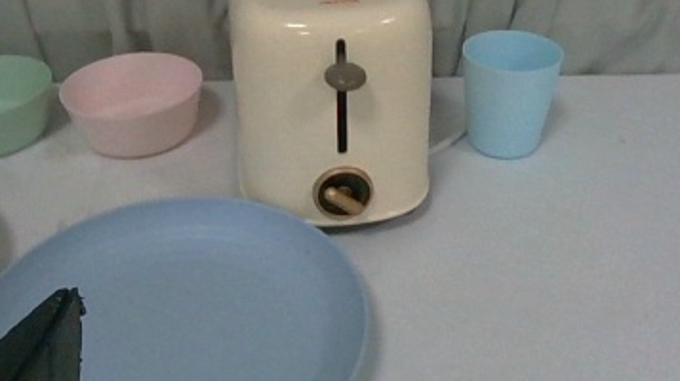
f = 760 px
Q1. Which way and how far, on each of its three axes, should the hand travel to reach the blue plate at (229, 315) in mm?
A1. 51 millimetres to the left, 258 millimetres down and 261 millimetres forward in the gripper frame.

Q2. From the wrist camera view, how far is the toaster from the fingertips in mm?
A2. Around 359 millimetres, I'd say.

